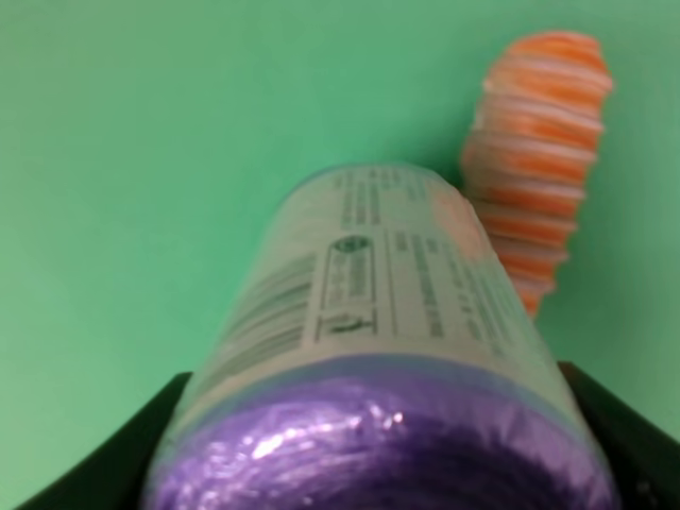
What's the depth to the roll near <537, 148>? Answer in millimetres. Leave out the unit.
313
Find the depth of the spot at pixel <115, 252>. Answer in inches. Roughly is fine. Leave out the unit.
13
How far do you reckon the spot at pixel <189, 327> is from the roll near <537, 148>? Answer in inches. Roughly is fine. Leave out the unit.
8
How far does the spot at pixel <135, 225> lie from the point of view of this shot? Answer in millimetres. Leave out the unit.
319
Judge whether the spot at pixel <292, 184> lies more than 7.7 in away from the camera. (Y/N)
Y
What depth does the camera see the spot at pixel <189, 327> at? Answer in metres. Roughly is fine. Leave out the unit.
0.33
